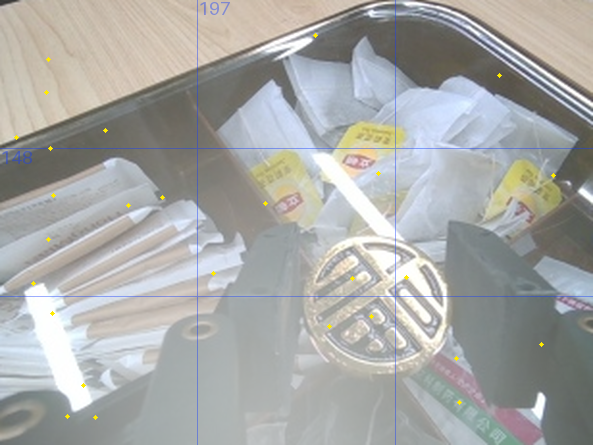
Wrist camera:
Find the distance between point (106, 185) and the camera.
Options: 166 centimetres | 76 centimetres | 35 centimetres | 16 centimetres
16 centimetres
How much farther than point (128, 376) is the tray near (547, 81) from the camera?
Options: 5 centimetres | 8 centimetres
5 centimetres
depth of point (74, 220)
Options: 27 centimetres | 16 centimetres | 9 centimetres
16 centimetres
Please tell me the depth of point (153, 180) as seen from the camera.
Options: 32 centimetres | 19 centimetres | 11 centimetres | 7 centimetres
19 centimetres
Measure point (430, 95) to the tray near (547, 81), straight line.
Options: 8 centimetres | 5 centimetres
5 centimetres
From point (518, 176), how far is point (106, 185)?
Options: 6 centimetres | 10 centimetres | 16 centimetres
16 centimetres
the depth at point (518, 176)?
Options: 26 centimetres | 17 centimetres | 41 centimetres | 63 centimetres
17 centimetres
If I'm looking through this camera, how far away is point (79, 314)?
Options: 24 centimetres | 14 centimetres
14 centimetres
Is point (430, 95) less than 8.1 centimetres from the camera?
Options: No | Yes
No
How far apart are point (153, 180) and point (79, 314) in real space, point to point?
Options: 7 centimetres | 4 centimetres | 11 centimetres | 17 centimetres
7 centimetres
